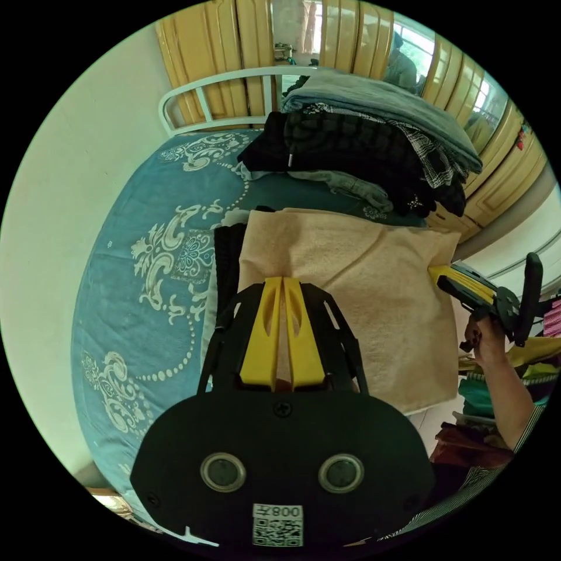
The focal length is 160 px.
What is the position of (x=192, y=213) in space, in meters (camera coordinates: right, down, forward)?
(-0.241, -0.190, 0.363)

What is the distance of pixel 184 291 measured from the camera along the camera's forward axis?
311mm

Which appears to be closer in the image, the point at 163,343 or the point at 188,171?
the point at 163,343

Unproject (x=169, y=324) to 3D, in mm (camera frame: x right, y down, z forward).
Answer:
(-245, 80, 290)

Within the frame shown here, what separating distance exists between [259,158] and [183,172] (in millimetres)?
290

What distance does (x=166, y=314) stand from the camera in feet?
0.968

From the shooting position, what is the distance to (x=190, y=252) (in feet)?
1.102

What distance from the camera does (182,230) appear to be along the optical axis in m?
0.349

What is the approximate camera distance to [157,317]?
29.2cm

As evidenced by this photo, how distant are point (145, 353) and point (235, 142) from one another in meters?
0.716

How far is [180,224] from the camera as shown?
13.90 inches

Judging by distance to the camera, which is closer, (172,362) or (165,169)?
(172,362)

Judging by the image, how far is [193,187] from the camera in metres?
0.388

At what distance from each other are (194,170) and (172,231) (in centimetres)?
24.7

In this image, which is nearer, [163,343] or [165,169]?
[163,343]

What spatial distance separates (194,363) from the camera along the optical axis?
27.2cm

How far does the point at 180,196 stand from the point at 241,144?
29.8cm

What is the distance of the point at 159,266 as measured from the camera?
32.2 centimetres

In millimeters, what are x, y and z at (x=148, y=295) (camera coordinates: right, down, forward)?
(-319, 21, 303)

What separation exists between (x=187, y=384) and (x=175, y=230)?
1.185 ft

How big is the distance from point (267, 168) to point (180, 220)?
265mm
